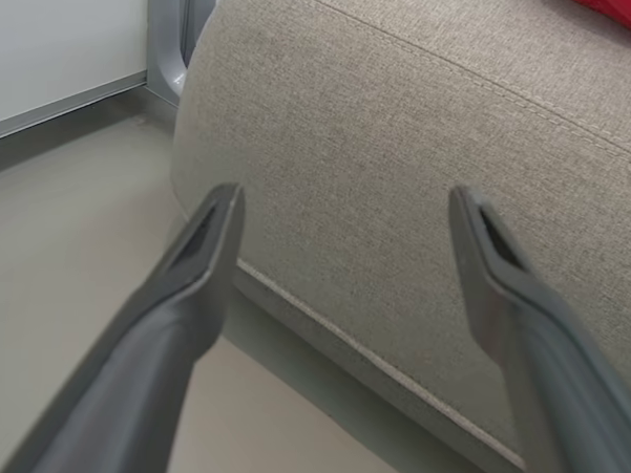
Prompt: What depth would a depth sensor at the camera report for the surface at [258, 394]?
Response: 470 millimetres

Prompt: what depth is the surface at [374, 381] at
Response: 414 millimetres

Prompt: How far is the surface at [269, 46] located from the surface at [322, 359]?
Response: 309 millimetres

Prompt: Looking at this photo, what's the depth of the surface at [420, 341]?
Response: 348 millimetres

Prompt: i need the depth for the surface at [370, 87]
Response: 293 millimetres

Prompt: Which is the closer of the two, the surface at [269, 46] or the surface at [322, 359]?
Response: the surface at [269, 46]

